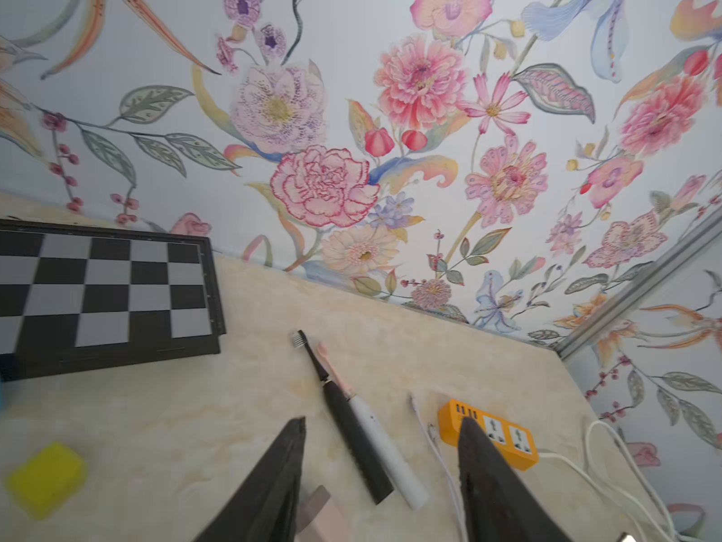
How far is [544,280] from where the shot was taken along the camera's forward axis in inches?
25.78

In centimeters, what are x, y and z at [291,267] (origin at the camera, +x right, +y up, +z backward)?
(-12.2, 0.7, -55.3)

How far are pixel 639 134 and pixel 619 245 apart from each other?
0.24 meters

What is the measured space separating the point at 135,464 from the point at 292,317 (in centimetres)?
22.7

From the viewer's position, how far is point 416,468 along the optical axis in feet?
1.27

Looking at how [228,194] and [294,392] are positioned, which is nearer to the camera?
[294,392]

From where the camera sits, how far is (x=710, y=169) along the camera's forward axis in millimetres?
521

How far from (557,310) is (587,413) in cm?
22.1

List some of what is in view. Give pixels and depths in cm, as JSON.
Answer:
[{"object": "orange power strip", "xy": [512, 438], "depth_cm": 44.7}]

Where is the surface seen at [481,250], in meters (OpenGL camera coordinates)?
(0.239, 0.038, -0.582)

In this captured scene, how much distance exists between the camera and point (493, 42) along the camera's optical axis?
0.37 meters

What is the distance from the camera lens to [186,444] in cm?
30.4

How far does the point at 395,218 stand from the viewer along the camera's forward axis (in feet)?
1.69

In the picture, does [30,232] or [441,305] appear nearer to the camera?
[30,232]

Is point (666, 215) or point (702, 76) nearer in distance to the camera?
point (702, 76)

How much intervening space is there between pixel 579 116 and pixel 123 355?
2.144 ft

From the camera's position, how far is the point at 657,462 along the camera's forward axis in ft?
1.96

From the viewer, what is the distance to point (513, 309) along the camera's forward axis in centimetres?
70.4
